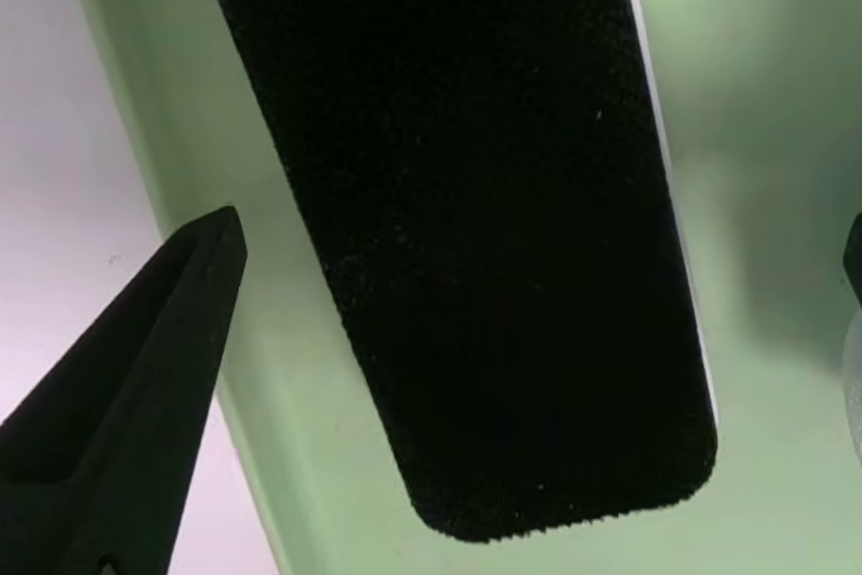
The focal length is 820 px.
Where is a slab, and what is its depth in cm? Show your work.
Location: (444, 169)
Edge pixels: (288, 181), (652, 108)
Apparent span = √((652 - 288)² + (181 - 108)²) = 371 px
Real span ≈ 5.4 cm
Distance = focal length × real span / apparent span = 820 × 5.4 / 371 = 11.9 cm
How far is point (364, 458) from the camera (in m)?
0.179
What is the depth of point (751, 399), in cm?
16.8
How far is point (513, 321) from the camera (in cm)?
12.9
